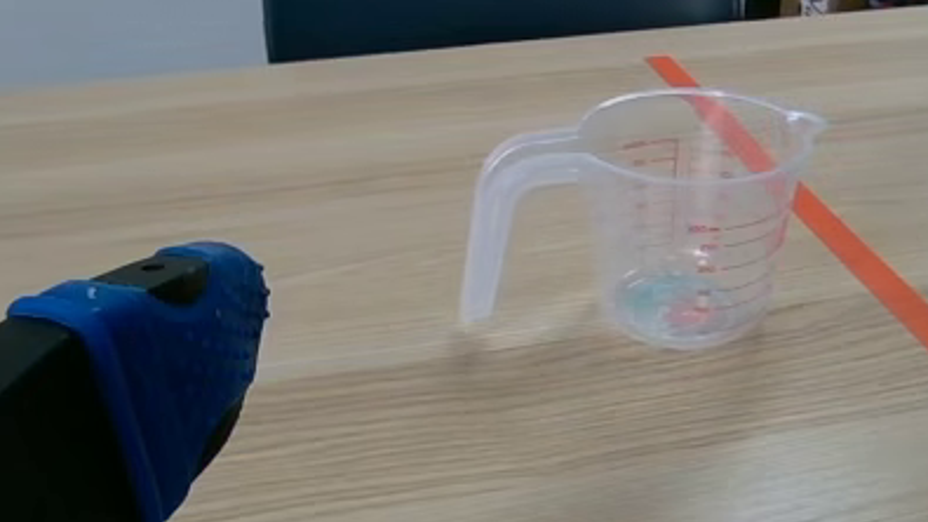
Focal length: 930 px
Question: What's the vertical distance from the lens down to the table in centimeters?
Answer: 23.6

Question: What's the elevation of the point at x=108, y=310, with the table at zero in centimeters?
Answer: 18.7

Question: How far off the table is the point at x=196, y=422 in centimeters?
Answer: 16.9

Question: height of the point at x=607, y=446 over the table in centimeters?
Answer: 0.0

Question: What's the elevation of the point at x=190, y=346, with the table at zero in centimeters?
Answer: 17.7

